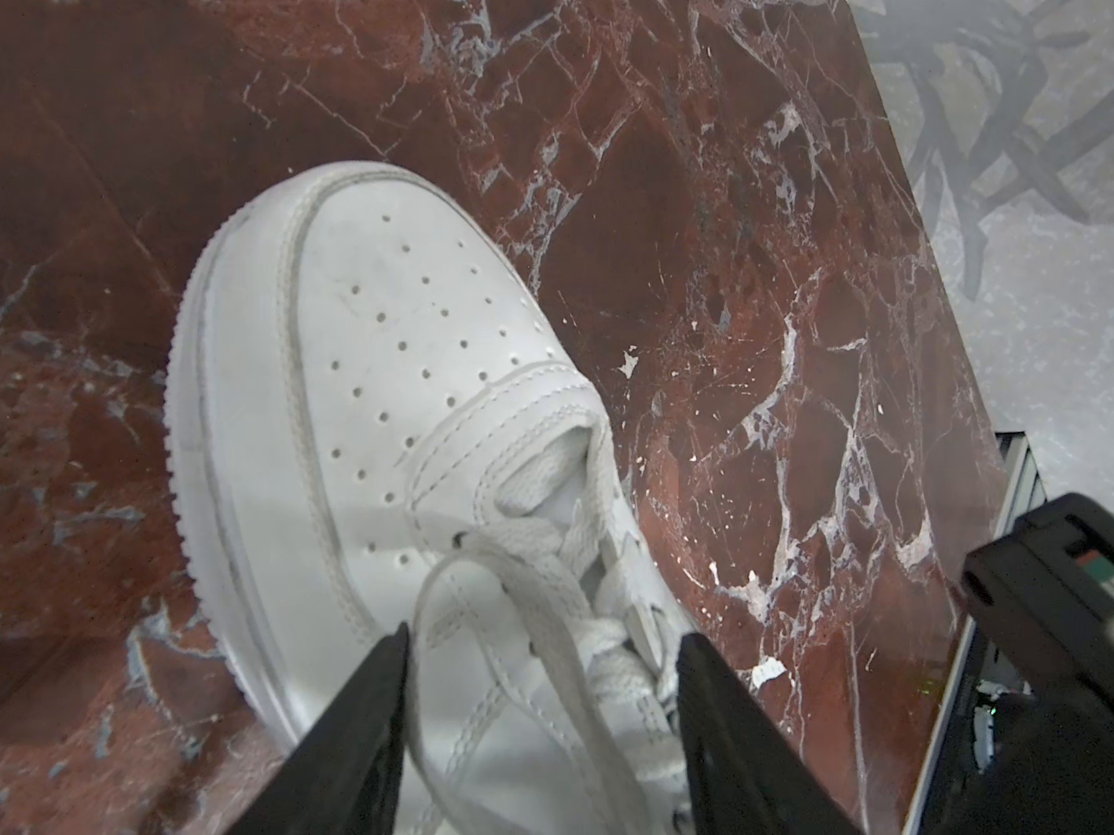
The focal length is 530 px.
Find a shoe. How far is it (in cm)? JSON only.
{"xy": [397, 484], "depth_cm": 10.9}
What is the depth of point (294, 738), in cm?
11.6
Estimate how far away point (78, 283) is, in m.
0.128
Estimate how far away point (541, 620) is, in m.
0.106
